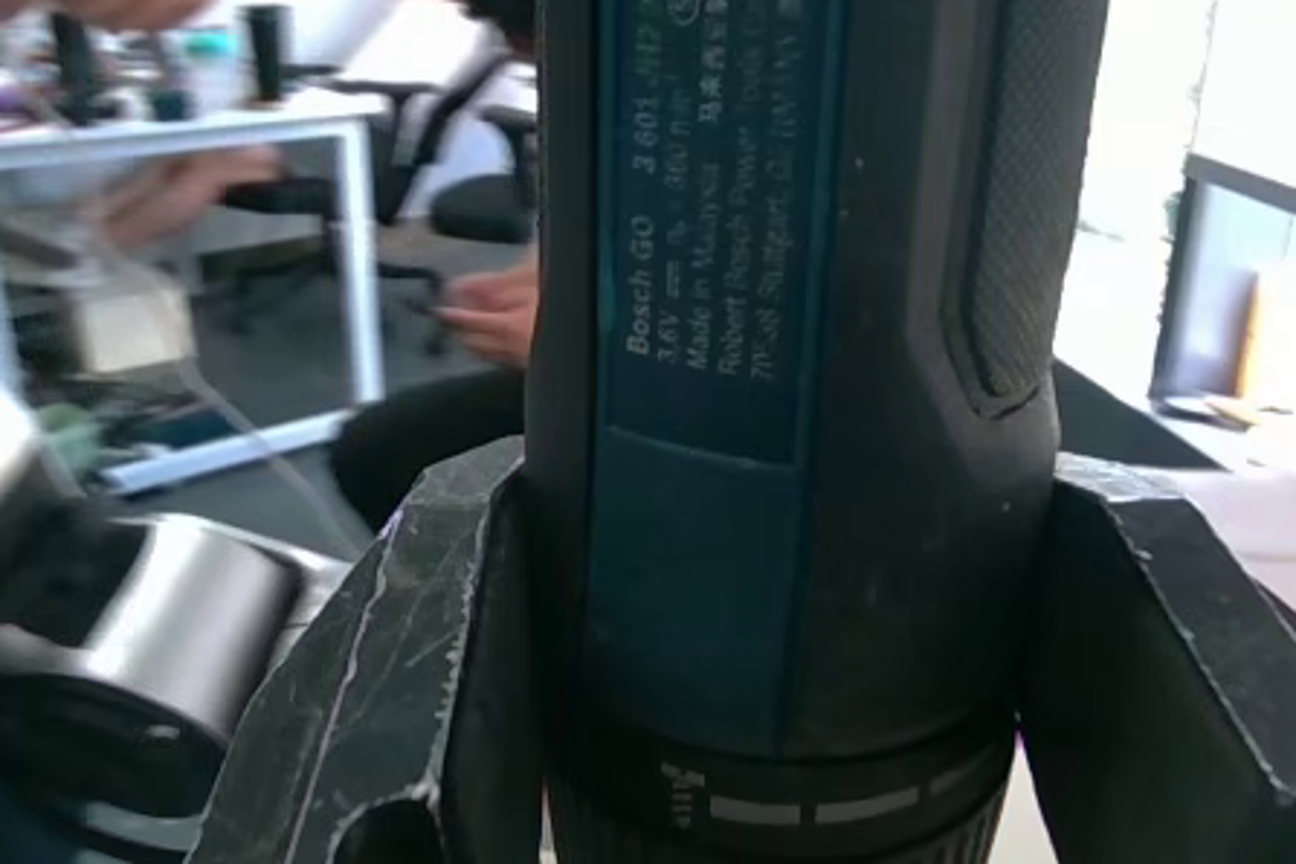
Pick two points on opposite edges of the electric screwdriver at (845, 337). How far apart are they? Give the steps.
Real size ~ 3.2 cm
Edge pixels: (537, 332), (1050, 341)
Size in pixels = sqrt((1050 - 537)**2 + (341 - 332)**2) = 513 px
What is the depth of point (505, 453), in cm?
8.7
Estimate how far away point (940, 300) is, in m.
0.066
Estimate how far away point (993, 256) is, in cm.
6.7
